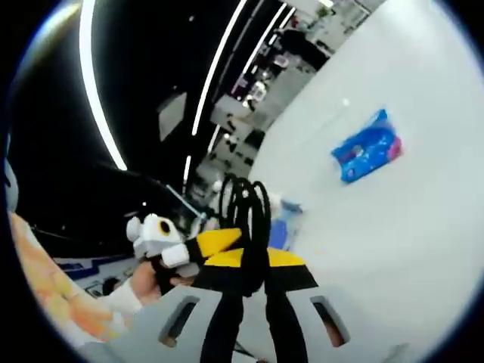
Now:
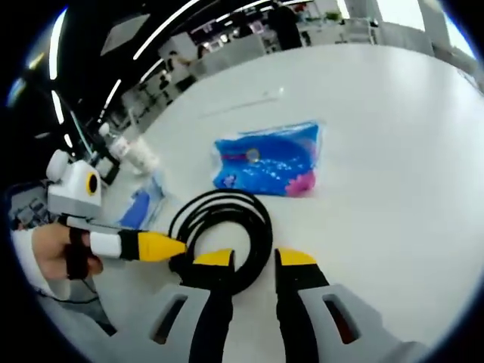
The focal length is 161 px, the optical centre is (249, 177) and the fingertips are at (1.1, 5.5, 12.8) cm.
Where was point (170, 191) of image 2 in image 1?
[306, 208]
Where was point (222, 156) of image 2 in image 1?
[338, 160]
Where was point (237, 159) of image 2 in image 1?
[348, 157]
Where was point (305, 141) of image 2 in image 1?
[382, 122]
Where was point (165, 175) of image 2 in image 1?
[294, 200]
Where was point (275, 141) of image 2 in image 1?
[366, 132]
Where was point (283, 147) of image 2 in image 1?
[373, 133]
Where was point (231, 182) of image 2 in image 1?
[352, 173]
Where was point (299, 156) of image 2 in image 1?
[384, 134]
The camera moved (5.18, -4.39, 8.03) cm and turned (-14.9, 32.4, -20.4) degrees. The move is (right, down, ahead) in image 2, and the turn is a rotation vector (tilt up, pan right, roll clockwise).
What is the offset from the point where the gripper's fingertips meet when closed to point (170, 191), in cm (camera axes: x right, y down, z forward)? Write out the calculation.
Same point in image 1: (306, 208)
Lens distortion: too large to triangulate
Depth by eye ≈ 25.2 cm
Right of the camera ≈ -13.5 cm
Down from the camera ≈ 2.5 cm
From the fingertips = (right, down, depth) − fingertips = (-13.5, 2.5, 25.2) − (1.1, 5.5, 12.8) = (-14.6, -3.0, 12.4) cm
Between the fingers? no
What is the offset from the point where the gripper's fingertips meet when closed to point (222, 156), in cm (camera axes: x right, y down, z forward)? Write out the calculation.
Same point in image 1: (338, 160)
Lens distortion: too large to triangulate
Depth by eye ≈ 20.8 cm
Right of the camera = (x − centre x) × depth / focal length = (222 − 249) × 20.8 / 161 = -3.5 cm
Down from the camera = (y − centre y) × depth / focal length = (156 − 177) × 20.8 / 161 = -2.7 cm
From the fingertips = (right, down, depth) − fingertips = (-3.5, -2.7, 20.8) − (1.1, 5.5, 12.8) = (-4.6, -8.2, 8.0) cm
Between the fingers? no
